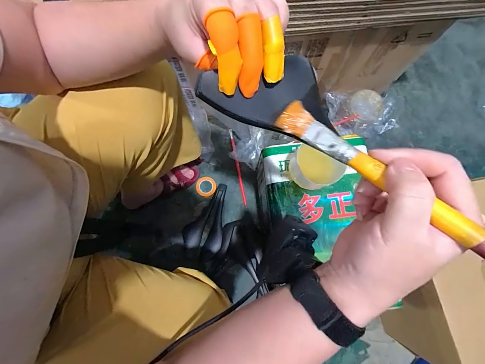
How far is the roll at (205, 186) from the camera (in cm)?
72.1
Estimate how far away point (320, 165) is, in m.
0.411
